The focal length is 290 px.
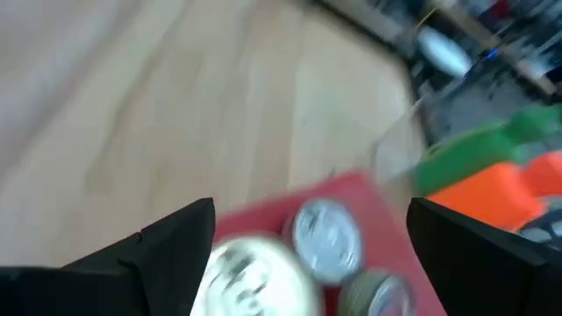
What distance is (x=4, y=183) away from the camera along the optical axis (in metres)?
0.199

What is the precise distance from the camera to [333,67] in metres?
0.513

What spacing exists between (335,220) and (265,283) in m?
0.114

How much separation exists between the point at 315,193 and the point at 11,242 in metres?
0.235

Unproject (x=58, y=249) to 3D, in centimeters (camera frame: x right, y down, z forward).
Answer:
(-15.7, 6.3, 19.6)

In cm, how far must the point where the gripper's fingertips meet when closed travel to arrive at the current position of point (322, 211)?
18.6

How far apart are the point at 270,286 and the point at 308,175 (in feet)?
0.556

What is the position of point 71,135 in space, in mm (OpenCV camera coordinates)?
(-178, -20, 237)

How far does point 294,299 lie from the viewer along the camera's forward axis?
213 mm

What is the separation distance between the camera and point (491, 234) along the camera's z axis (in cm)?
7.2

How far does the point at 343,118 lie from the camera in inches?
17.72

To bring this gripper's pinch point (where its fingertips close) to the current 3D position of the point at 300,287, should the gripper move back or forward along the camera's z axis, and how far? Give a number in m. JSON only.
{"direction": "forward", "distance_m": 0.112}

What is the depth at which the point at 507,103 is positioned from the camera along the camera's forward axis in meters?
3.418

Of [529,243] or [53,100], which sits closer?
[529,243]

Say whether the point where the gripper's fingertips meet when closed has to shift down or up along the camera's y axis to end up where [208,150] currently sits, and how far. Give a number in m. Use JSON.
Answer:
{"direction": "up", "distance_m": 0.028}

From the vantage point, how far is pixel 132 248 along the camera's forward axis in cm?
6.5

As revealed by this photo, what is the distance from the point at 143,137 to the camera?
0.880ft

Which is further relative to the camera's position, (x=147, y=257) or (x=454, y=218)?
(x=454, y=218)

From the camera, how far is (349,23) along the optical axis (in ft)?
2.111

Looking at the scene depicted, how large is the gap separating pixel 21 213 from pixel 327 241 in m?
0.242

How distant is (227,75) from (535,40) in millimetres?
3470

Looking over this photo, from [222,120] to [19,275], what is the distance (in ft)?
0.980

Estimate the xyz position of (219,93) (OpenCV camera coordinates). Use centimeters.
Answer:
(-7.7, -8.0, 34.5)

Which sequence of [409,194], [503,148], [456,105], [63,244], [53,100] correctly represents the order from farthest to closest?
[456,105], [409,194], [503,148], [53,100], [63,244]

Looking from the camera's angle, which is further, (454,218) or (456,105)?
(456,105)

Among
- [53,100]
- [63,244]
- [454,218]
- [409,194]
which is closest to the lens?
[454,218]

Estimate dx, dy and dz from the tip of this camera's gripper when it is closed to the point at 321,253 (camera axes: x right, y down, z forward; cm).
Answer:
(2.6, 6.9, 15.6)
